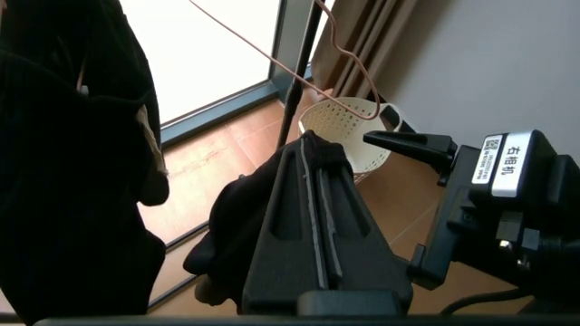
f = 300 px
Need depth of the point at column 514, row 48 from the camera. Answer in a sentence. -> From the viewpoint of this photo, the point at column 514, row 48 is 111.1 centimeters away.
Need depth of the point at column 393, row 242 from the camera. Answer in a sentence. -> From the viewpoint of this photo, the point at column 393, row 242 is 137.2 centimeters away.
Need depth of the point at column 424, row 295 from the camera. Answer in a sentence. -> From the viewpoint of this photo, the point at column 424, row 295 is 126.9 centimeters away.
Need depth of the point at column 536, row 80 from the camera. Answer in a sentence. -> From the viewpoint of this photo, the point at column 536, row 80 is 110.1 centimeters away.
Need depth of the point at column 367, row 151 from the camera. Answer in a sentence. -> From the viewpoint of this photo, the point at column 367, row 151 is 149.5 centimeters away.
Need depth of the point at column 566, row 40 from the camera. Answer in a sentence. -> From the viewpoint of this photo, the point at column 566, row 40 is 99.4 centimeters away.
